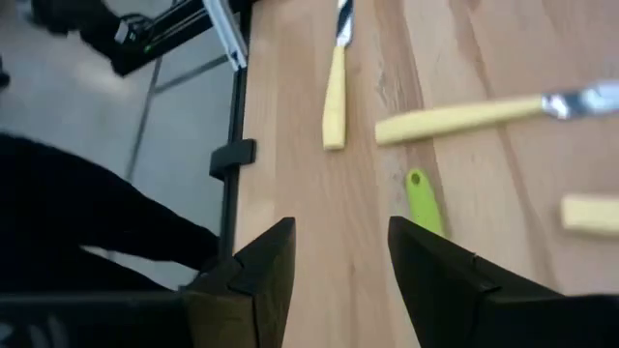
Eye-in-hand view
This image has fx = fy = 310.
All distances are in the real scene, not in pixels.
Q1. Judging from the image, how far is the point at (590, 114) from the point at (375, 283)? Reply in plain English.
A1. From the point at (590, 114) to the point at (375, 283) it is 6.7 in.

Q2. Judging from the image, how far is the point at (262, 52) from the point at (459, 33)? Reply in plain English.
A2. From the point at (262, 52) to the point at (459, 33) it is 8.3 in.

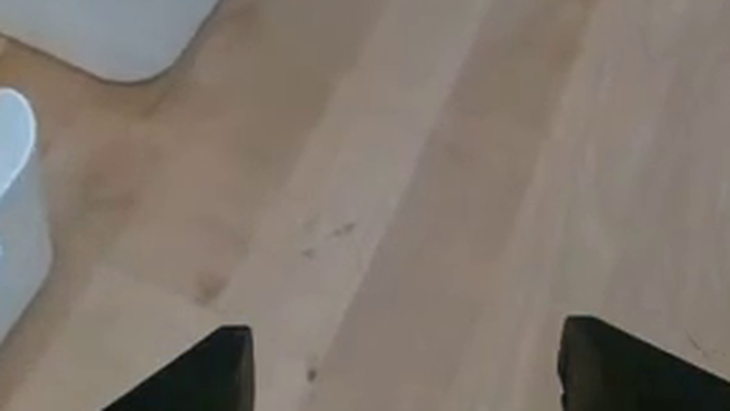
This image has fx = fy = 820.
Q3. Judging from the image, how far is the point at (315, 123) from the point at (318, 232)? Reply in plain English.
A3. From the point at (315, 123) to the point at (318, 232) it is 2.1 in.

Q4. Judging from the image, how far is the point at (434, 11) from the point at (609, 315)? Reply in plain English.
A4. From the point at (434, 11) to the point at (609, 315) it is 6.5 in.

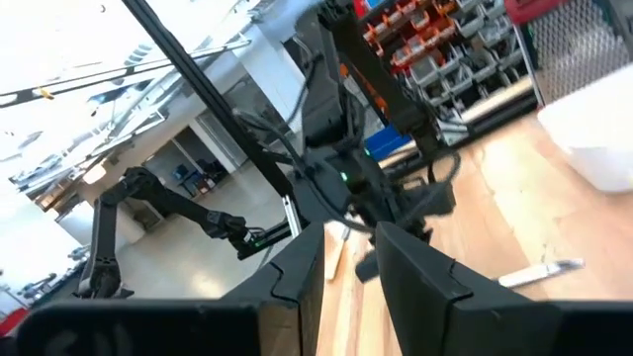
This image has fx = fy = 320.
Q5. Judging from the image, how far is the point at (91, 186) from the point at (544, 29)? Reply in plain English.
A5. From the point at (91, 186) to the point at (544, 29) it is 227.2 in.

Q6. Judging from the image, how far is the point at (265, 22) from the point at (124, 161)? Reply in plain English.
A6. From the point at (265, 22) to the point at (124, 161) it is 120.4 in.

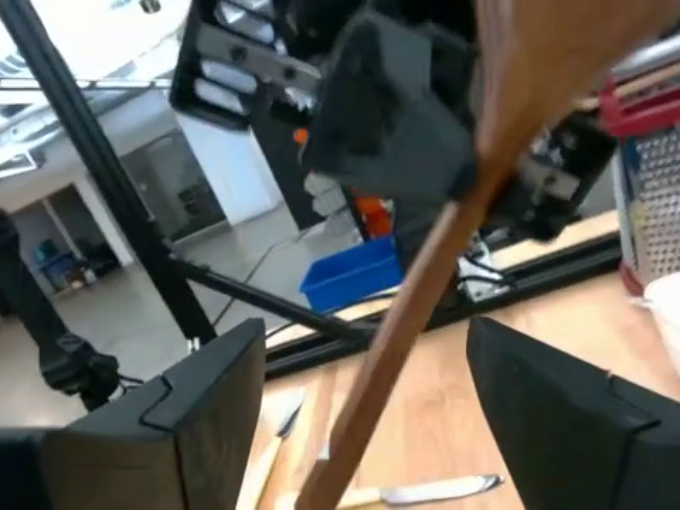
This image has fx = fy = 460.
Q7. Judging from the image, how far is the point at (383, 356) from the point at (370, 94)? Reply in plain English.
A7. From the point at (383, 356) to the point at (370, 94) it is 3.7 in.

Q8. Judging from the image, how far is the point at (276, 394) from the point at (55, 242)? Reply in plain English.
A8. From the point at (276, 394) to the point at (55, 242) it is 204.6 in.

